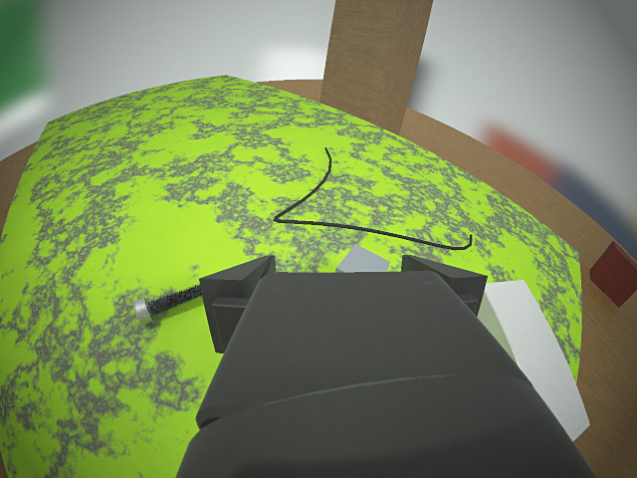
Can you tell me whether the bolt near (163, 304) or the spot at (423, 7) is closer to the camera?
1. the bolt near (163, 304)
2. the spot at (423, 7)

1. the bolt near (163, 304)

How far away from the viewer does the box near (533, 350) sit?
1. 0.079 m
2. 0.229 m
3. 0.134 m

3. 0.134 m

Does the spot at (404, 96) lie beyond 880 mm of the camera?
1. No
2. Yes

2. Yes

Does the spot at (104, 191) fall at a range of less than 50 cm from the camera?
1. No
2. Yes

2. Yes

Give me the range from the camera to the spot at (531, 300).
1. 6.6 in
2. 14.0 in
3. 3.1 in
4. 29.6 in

1. 6.6 in

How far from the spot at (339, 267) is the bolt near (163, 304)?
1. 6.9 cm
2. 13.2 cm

2. 13.2 cm

